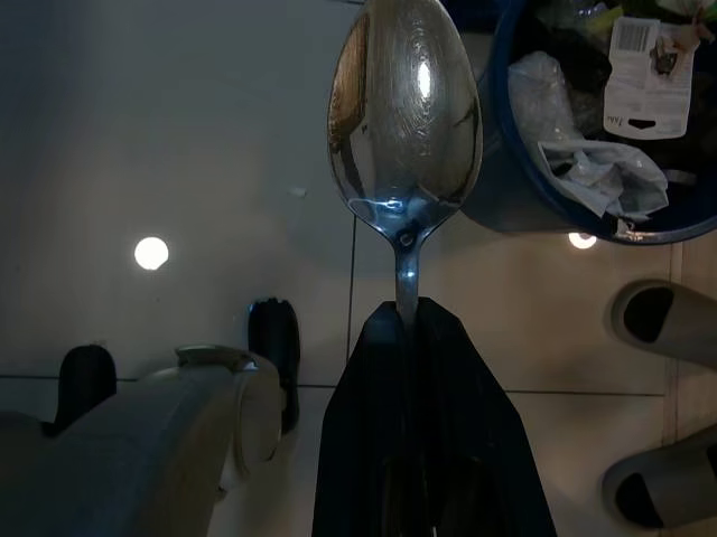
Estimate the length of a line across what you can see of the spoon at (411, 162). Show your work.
Physical span ≈ 4.0 cm
Opposite edges: (329, 162), (480, 162)
Apparent span = 480 − 329 = 151 px
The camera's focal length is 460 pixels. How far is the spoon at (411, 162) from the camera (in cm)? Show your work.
Distance = focal length × physical span / apparent span = 460 × 4.0 / 151 = 12.2 cm
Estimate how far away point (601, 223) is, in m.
0.37
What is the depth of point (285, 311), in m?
0.61
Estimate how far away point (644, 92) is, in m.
0.39
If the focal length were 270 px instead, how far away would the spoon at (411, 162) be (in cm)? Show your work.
Distance = focal length × physical span / apparent span = 270 × 4.0 / 151 = 7.2 cm
